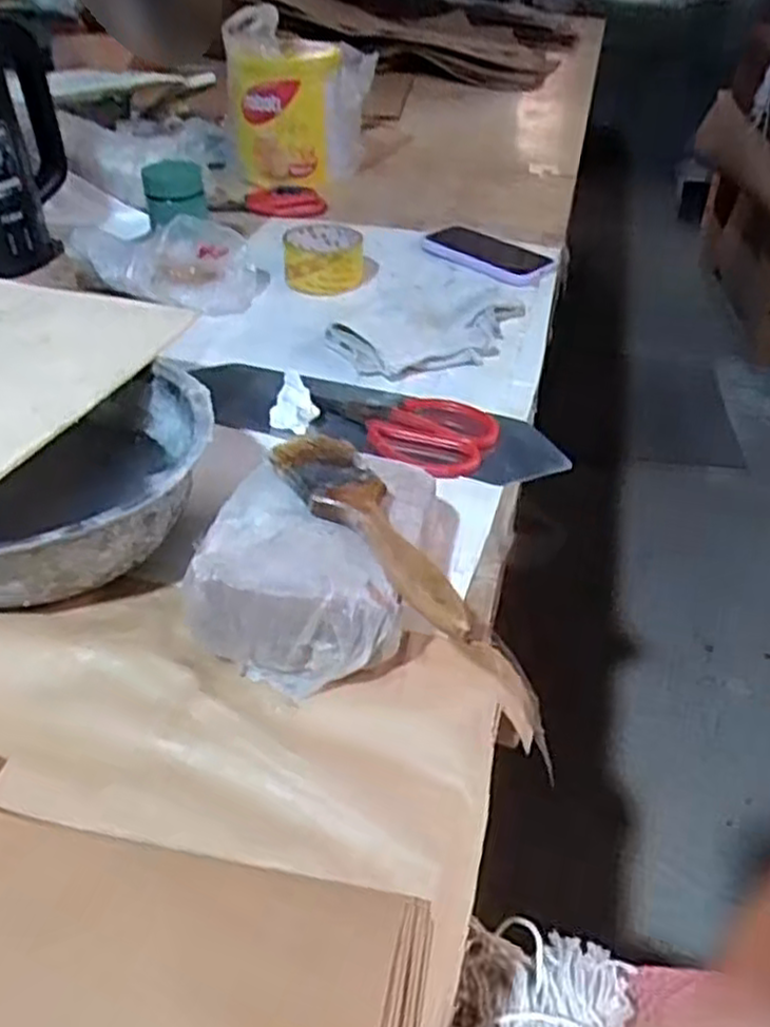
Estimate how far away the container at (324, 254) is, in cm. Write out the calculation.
Edge pixels: (283, 258), (365, 259)
Actual size parallel to the image plane ≈ 9.0 cm
Apparent size = √((365 - 283)² + (259 - 258)²) = 82 px
Focal length ≈ 790 px
Depth = focal length × actual size / apparent size = 790 × 9.0 / 82 = 86.7 cm
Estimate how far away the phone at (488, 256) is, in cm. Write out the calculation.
Edge pixels: (427, 234), (540, 278)
Actual size parallel to the image plane ≈ 13.9 cm
Apparent size = √((540 - 427)² + (278 - 234)²) = 121 px
Depth = focal length × actual size / apparent size = 790 × 13.9 / 121 = 90.8 cm
